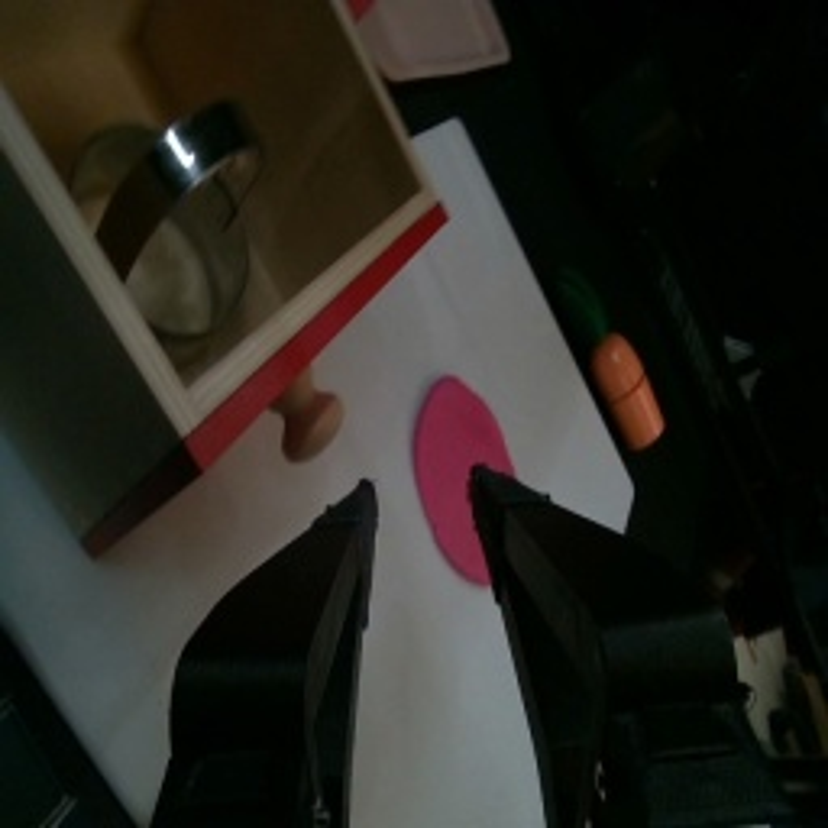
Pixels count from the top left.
Which has more distance from the camera: the white board or the dough?
The white board.

Report the depth value at the metal cutter.
11.9 cm.

Tell me if the orange toy food is wider than 5 cm.
No.

